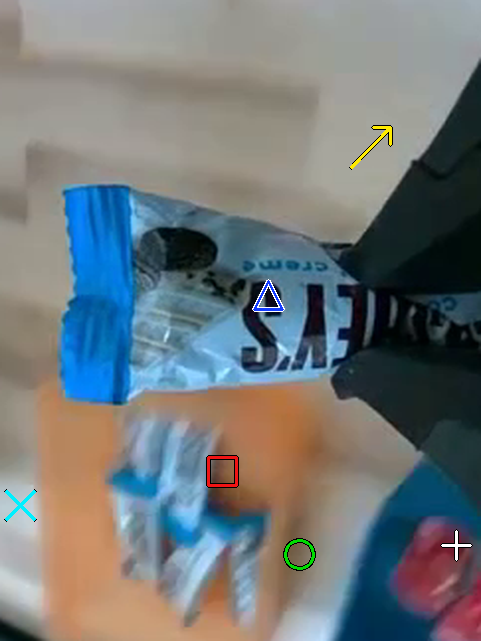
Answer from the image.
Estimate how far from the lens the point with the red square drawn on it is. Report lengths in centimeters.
I'd say 34.9 cm.
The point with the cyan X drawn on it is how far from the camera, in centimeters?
I'd say 43.5 cm.
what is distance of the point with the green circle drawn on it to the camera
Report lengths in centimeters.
I'd say 34.7 cm.
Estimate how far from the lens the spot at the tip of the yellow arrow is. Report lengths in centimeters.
Approximately 26.8 cm.
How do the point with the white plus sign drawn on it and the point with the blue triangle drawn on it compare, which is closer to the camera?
That's the point with the blue triangle drawn on it.
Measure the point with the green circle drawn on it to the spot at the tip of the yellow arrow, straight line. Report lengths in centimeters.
I'd say 22.5 cm.
